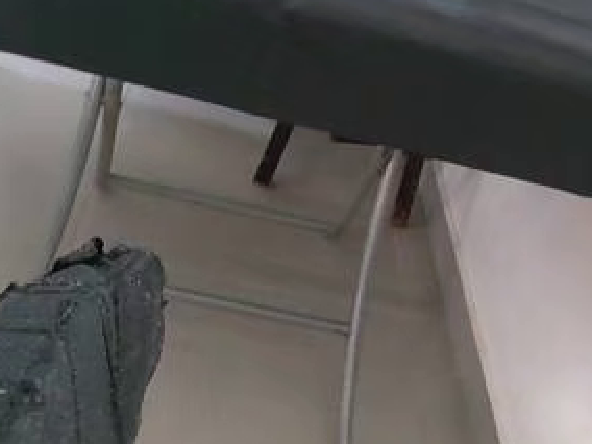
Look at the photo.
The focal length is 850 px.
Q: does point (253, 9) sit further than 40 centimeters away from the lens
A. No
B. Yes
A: B.
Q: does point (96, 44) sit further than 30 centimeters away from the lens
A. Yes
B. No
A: A.
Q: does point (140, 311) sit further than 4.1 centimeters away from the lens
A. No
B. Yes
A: B.
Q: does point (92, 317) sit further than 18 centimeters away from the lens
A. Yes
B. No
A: B.
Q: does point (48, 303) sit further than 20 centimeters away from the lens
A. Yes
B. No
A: B.
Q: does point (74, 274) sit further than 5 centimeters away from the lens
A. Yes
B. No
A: A.
